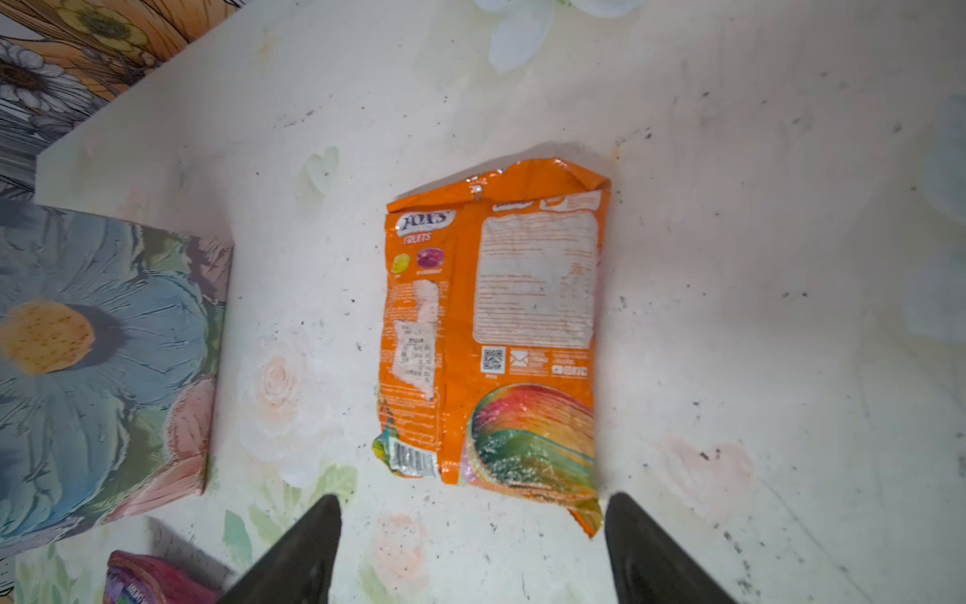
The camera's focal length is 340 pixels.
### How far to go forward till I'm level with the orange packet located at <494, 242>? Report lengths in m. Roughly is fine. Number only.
0.11

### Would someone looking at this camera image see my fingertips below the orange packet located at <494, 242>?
yes

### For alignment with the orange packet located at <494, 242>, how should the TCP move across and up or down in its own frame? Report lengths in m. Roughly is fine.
right 0.01, up 0.04

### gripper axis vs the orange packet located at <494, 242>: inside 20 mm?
no

